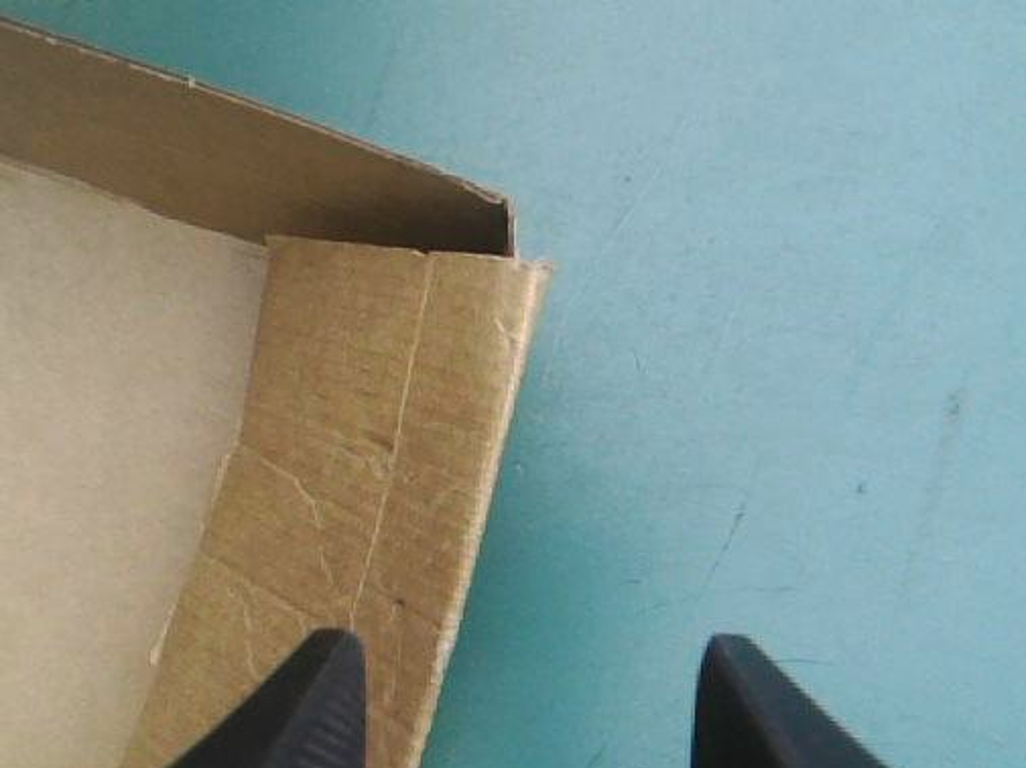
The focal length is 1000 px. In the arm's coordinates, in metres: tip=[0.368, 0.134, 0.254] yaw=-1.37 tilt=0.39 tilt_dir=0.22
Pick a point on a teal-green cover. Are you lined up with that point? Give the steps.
Teal-green cover: at (846, 305)
Spot straight below the gripper: (523, 566)
Offset right in the image: about 0.095 m
Offset up in the image: about 0.081 m
Image right, in the arm's axes = (cos(yaw), sin(yaw)) = (cos(-1.37), sin(-1.37)) = (0.199, -0.980)
Image up, in the arm's axes = (-sin(yaw), cos(yaw)) = (0.980, 0.199)
Move = offset right * image right + offset up * image up = 0.095 * (0.199, -0.980) + 0.081 * (0.980, 0.199) = (0.098, -0.077) m
Goal = tip + move = (0.368, 0.134) + (0.098, -0.077) = (0.466, 0.057) m
Length of the move = sqrt(0.098^2 + (-0.077)^2) = 0.125 m
Lined up (within 0.02 m)? 0.125 >= 0.02, so no
